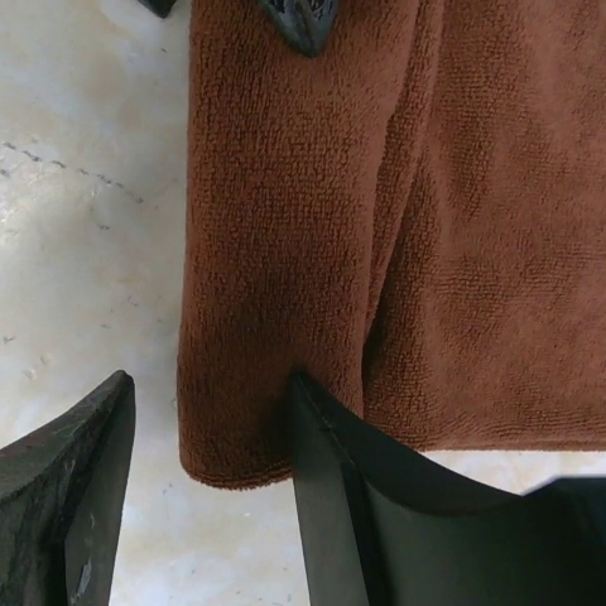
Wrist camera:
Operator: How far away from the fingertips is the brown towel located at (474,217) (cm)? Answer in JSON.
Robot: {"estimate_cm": 8.9}
